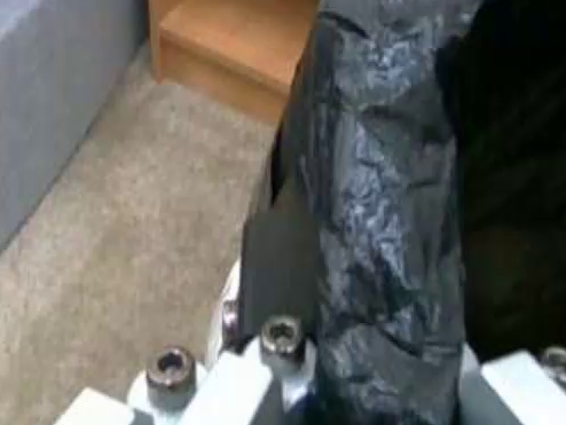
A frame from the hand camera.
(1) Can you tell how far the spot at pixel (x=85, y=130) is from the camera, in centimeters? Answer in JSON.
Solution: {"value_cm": 68.5}
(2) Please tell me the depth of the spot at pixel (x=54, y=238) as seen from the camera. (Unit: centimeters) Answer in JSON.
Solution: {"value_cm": 60.8}
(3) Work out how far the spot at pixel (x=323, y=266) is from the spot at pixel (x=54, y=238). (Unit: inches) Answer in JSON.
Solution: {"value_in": 22.5}
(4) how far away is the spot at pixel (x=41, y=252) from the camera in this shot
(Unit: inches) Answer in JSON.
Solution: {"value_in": 23.5}
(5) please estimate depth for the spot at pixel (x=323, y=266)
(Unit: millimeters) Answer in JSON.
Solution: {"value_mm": 97}
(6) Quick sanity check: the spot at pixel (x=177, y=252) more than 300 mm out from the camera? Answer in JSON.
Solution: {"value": true}
